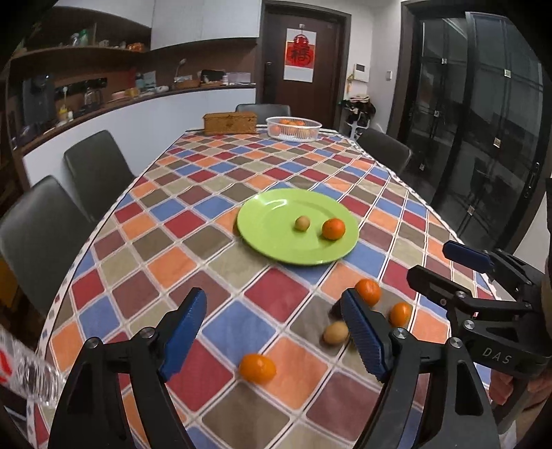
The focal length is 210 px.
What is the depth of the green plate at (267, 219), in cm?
37.2
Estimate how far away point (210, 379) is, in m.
0.18
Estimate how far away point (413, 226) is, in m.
0.43
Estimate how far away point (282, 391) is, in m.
0.18
